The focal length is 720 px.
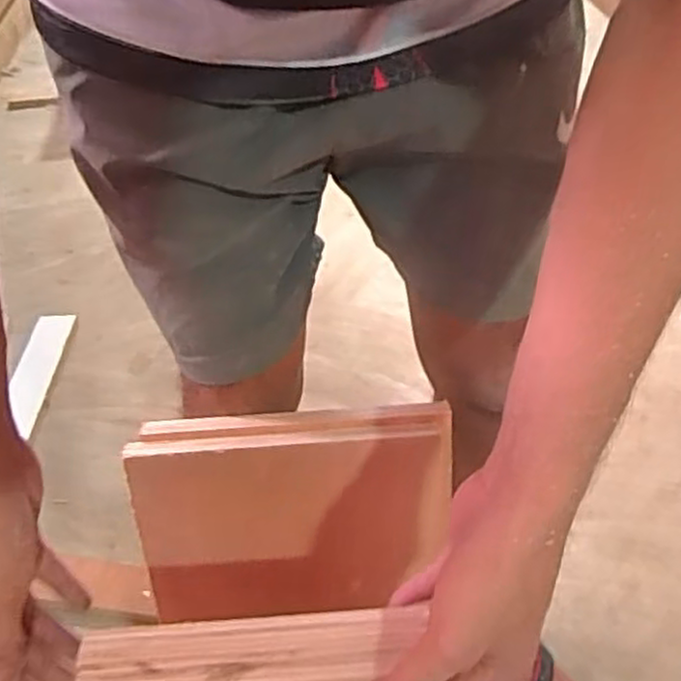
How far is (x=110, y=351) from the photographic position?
138.9cm

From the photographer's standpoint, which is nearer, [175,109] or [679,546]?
[175,109]

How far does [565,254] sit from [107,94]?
296mm

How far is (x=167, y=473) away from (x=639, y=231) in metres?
0.343

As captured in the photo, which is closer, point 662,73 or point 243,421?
point 662,73

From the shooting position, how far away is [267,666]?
35.0cm

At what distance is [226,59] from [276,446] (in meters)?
0.247

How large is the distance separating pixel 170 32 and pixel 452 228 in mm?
218

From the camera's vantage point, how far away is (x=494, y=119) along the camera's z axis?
1.546 ft

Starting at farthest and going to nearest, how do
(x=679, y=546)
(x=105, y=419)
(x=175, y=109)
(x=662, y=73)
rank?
(x=105, y=419) → (x=679, y=546) → (x=175, y=109) → (x=662, y=73)

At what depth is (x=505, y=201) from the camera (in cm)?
50.8

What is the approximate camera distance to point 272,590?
549mm

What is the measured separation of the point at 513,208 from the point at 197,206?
214 millimetres

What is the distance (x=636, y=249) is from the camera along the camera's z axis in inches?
11.72

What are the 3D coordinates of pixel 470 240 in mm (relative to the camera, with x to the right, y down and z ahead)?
(94, -71, 526)

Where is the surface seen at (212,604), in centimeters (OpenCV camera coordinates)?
(-9.9, 20.4, 54.7)

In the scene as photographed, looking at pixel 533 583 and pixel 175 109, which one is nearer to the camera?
pixel 533 583

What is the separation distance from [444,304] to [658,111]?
0.282 m

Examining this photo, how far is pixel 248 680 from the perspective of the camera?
0.347 metres

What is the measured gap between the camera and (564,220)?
33.4 centimetres

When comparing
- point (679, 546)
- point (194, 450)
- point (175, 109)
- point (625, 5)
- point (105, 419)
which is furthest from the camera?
point (105, 419)

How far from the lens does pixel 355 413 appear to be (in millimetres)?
519

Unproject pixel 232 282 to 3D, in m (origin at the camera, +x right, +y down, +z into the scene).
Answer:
(-0.071, -0.037, 0.494)
